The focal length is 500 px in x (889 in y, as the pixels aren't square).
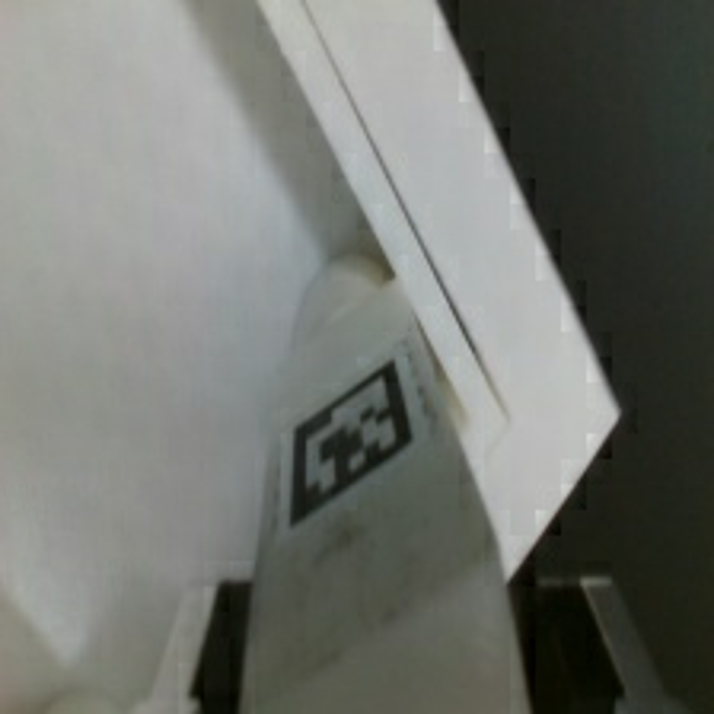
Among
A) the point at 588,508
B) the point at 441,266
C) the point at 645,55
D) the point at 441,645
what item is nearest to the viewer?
the point at 441,645

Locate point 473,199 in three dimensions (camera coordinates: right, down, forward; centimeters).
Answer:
(2.5, -1.9, 11.3)

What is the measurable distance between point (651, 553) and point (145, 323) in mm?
165

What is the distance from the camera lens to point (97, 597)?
0.152 metres

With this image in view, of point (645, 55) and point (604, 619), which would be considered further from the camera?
point (645, 55)

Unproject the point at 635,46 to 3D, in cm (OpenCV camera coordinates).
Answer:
(7.4, -4.7, 13.7)

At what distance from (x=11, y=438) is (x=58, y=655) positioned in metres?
0.042

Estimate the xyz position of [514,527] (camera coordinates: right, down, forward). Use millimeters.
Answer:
(39, 26, 130)

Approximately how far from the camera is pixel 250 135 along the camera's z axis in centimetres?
13.1

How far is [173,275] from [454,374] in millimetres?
76

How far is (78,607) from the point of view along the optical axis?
5.98 inches

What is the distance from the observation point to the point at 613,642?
0.075 metres

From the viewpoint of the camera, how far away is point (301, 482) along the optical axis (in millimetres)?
86

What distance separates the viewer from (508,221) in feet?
0.376

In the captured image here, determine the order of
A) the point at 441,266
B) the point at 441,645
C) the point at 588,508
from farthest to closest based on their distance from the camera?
the point at 588,508
the point at 441,266
the point at 441,645

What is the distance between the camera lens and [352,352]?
0.107 meters

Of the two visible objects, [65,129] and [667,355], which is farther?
[667,355]

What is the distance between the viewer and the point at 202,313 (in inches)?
5.45

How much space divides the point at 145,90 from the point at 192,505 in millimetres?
66

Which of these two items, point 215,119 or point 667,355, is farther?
point 667,355

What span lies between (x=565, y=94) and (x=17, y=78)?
14.1cm

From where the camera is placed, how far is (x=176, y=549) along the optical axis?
0.151 m
